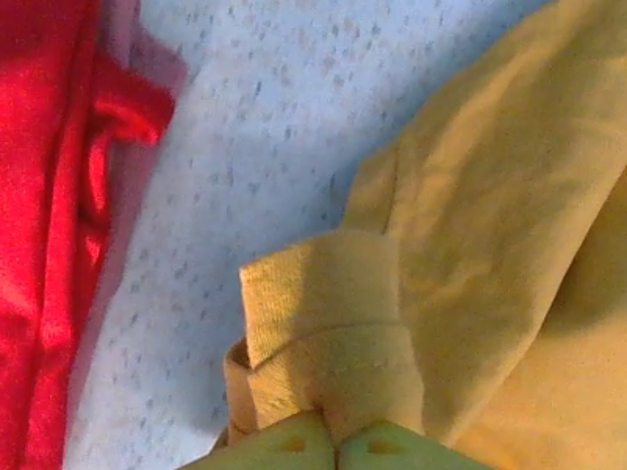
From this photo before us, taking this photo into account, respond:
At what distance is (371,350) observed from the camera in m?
0.091

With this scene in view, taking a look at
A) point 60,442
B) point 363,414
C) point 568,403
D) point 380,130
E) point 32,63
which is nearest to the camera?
point 363,414

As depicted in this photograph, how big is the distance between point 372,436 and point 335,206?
161 millimetres

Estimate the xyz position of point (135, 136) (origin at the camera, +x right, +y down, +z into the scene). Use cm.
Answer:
(-5.5, -3.1, 19.0)

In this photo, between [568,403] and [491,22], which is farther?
[491,22]

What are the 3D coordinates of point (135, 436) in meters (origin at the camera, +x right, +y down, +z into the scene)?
(-0.064, 0.072, 0.219)

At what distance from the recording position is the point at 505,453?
0.226 m

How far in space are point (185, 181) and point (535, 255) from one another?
12.9 centimetres

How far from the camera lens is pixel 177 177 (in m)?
0.224

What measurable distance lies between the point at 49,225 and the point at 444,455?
143 millimetres

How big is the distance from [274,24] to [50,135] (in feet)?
0.328

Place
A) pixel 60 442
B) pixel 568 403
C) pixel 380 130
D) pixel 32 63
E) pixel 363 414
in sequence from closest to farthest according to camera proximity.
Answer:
pixel 363 414 < pixel 32 63 < pixel 60 442 < pixel 568 403 < pixel 380 130

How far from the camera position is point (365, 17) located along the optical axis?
24.2 cm

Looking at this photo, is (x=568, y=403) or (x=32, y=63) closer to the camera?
(x=32, y=63)

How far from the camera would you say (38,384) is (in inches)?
7.43

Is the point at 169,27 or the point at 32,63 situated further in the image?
the point at 169,27

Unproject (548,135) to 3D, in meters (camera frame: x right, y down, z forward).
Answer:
(0.088, -0.037, 0.224)

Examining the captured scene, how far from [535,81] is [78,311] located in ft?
0.612

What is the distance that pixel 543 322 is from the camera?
220 mm

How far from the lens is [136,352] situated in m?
0.220

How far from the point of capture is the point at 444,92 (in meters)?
0.238

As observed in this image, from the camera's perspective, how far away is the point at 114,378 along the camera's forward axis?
0.218 metres
